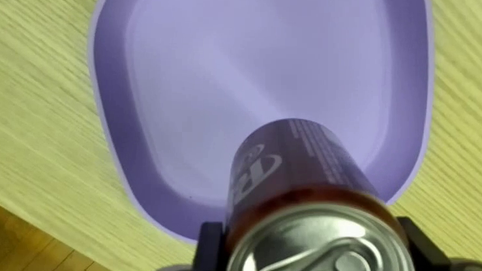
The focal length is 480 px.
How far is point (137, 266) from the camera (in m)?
0.358
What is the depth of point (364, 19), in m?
0.270
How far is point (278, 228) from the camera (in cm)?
13.7
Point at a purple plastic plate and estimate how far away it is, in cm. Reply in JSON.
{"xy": [235, 47], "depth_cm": 27.7}
